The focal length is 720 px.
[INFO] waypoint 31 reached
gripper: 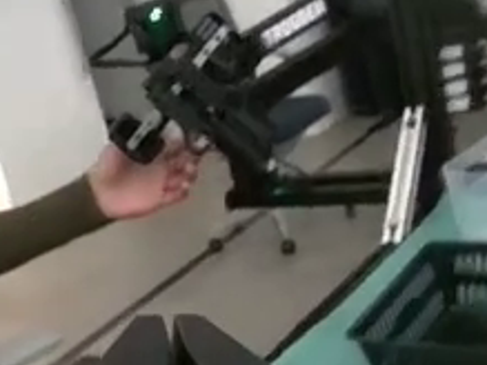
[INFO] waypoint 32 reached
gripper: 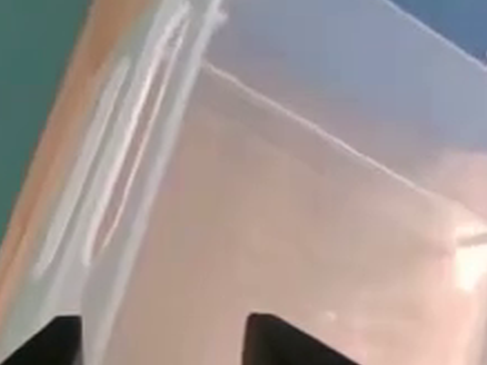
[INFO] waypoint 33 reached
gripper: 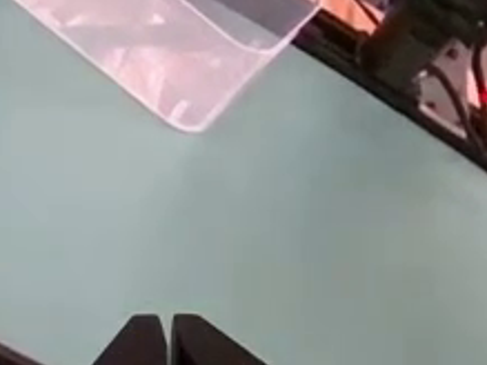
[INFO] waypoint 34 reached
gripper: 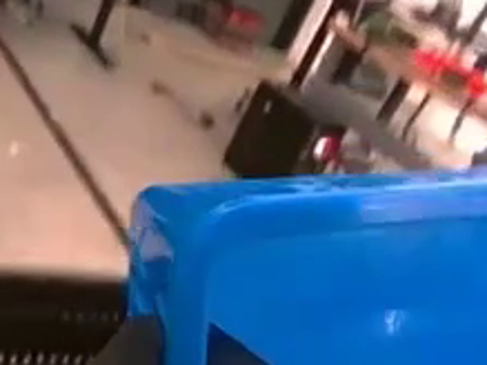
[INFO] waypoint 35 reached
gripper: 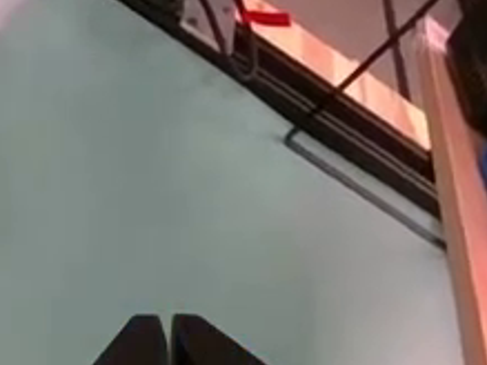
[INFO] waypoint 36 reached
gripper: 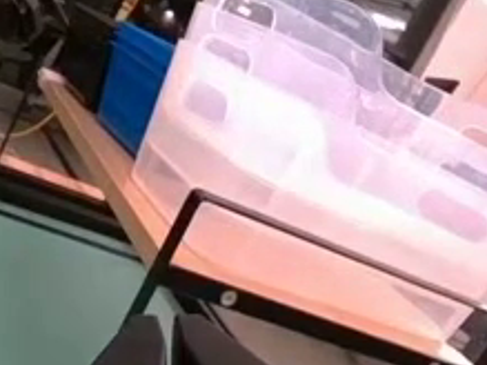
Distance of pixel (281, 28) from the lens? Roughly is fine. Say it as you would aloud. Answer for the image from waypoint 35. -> Seventy-three centimetres.
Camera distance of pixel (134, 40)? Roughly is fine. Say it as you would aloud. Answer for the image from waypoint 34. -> Four hundred ninety centimetres.
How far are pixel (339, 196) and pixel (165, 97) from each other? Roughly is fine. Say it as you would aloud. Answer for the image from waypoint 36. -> Thirteen centimetres.
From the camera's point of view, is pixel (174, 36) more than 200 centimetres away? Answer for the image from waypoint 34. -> Yes.
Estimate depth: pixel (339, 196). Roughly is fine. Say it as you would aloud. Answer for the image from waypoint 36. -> Thirty-four centimetres.
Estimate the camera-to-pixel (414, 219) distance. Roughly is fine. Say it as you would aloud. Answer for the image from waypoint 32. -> Thirty centimetres.
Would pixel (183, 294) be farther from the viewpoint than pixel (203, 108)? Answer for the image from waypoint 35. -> No.
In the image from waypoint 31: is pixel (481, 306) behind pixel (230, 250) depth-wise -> No.
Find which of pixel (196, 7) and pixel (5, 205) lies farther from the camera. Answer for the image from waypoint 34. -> Pixel (196, 7).
